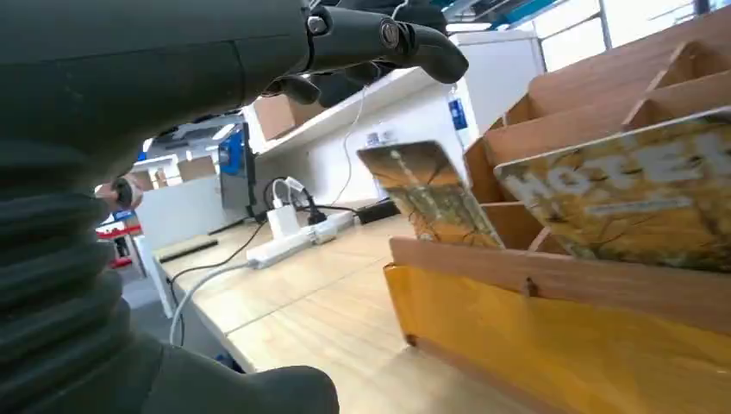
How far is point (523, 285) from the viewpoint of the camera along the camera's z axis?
0.145 m

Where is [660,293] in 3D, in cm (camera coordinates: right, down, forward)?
(8.1, 2.3, 10.4)

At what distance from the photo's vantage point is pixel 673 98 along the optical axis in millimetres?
165

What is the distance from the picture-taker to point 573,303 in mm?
128

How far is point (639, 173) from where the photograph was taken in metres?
0.085

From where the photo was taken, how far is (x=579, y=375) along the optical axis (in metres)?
0.135

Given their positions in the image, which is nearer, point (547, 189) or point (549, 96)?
point (547, 189)

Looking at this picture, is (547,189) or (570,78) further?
(570,78)

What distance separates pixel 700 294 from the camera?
0.096 m

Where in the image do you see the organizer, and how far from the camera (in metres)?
(603, 294), 0.118 metres

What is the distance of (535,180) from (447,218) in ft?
0.210

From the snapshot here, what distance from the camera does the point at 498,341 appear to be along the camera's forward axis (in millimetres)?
166

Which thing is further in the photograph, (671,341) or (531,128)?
(531,128)

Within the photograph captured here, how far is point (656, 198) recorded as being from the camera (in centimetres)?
8.8

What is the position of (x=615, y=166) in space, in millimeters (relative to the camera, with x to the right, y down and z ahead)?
(56, -11, 86)

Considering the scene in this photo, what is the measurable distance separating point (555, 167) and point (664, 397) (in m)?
0.080

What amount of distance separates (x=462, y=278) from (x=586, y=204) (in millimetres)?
83

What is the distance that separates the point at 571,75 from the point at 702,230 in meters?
0.191
